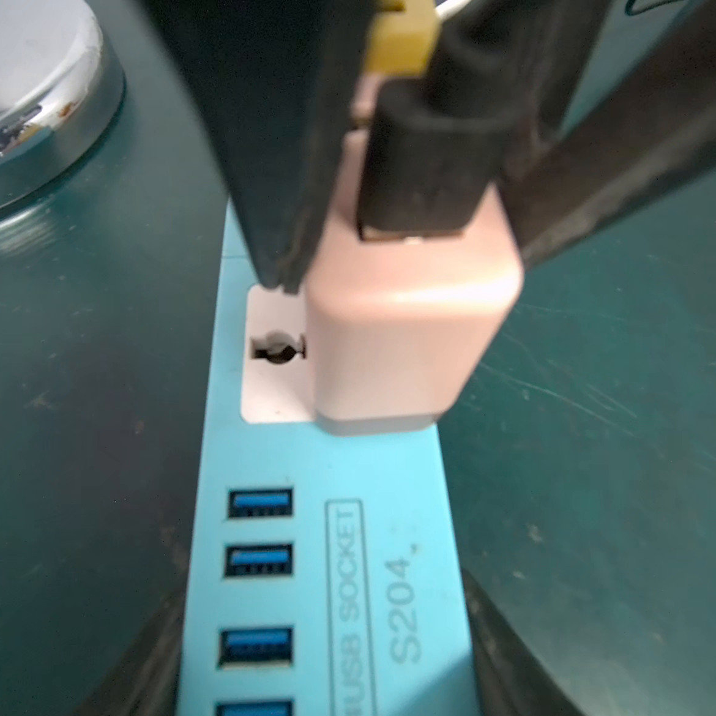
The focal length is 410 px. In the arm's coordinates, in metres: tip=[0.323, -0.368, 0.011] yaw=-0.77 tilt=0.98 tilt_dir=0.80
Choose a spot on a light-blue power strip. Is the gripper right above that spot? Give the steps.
Light-blue power strip: pixel (389, 522)
Going straight down, the gripper lands at: (330, 592)
Error right in the image ~ 0.010 m
Error up in the image ~ 0.010 m
Image right, in the arm's axes = (cos(yaw), sin(yaw)) = (cos(-0.77), sin(-0.77)) = (0.718, -0.696)
Image up, in the arm's axes = (-sin(yaw), cos(yaw)) = (0.696, 0.718)
Move = error right * image right + error up * image up = 0.010 * (0.718, -0.696) + 0.010 * (0.696, 0.718) = (0.014, 0.000) m
Goal = tip + move = (0.323, -0.368) + (0.014, 0.000) = (0.337, -0.368) m
Length of the move = sqrt(0.014**2 + 0.000**2) = 0.014 m
Lined up (within 0.02 m)? 0.014 < 0.02, so yes
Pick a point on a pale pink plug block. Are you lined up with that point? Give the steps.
Pale pink plug block: pixel (403, 344)
Going straight down, the gripper lands at: (330, 592)
Error right in the image ~ 0.009 m
Error up in the image ~ 0.028 m
Image right, in the arm's axes = (cos(yaw), sin(yaw)) = (cos(-0.77), sin(-0.77)) = (0.718, -0.696)
Image up, in the arm's axes = (-sin(yaw), cos(yaw)) = (0.696, 0.718)
Move = error right * image right + error up * image up = 0.009 * (0.718, -0.696) + 0.028 * (0.696, 0.718) = (0.026, 0.014) m
Goal = tip + move = (0.323, -0.368) + (0.026, 0.014) = (0.349, -0.354) m
Length of the move = sqrt(0.026**2 + 0.014**2) = 0.030 m
Lined up (within 0.02 m)? 0.030 >= 0.02, so no
